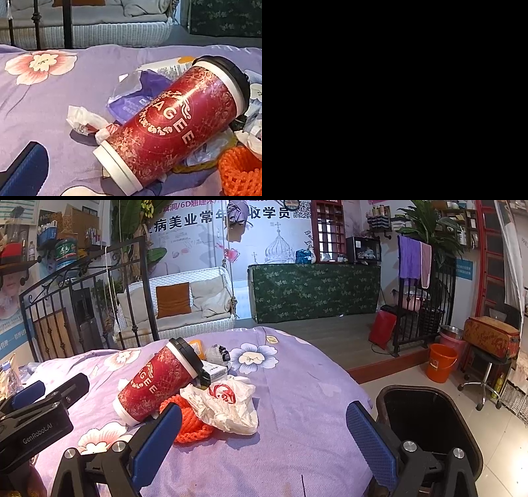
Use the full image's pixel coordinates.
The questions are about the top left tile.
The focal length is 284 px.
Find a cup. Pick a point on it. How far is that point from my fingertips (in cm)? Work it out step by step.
Where the fingertips would meet: at (163, 137), depth ~ 13.1 cm
Cup: at (178, 120), depth ~ 28.1 cm
Ahead = object depth - fingertip depth = 28.1 - 13.1 = 15.0 cm
Right of the fingertips ~ 1.5 cm
Down from the fingertips ~ 2.2 cm
Distance = sqrt(ahead**2 + right**2 + down**2) = sqrt(15.0**2 + 1.5**2 + 2.2**2) = 15.2 cm
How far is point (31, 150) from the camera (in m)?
0.096
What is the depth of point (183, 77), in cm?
32.2
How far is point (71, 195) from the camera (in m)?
0.267
